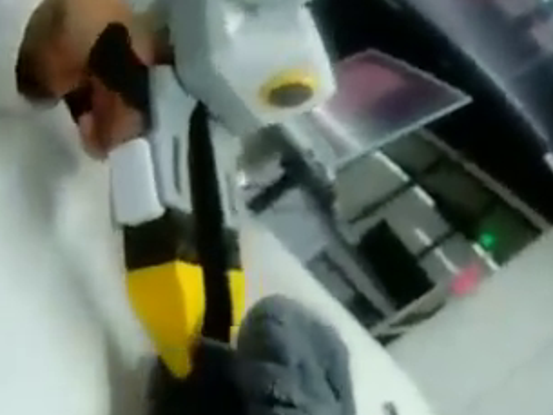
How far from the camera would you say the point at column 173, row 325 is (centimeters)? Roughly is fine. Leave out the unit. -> 16
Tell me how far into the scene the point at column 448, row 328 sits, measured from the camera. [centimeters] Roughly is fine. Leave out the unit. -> 250
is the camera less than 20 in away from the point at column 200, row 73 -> Yes.
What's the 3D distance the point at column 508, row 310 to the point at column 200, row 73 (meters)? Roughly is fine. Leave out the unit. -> 2.86
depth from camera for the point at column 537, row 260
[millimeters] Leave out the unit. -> 2410
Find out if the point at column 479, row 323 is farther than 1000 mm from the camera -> Yes.
